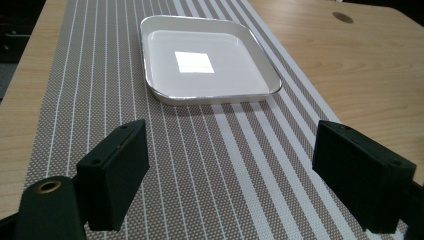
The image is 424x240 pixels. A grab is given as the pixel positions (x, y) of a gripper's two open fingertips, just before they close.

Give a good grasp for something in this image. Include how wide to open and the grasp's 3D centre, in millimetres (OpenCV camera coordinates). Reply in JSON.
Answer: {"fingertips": [[211, 116], [215, 93]], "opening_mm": 33, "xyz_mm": [1, -16, 223]}

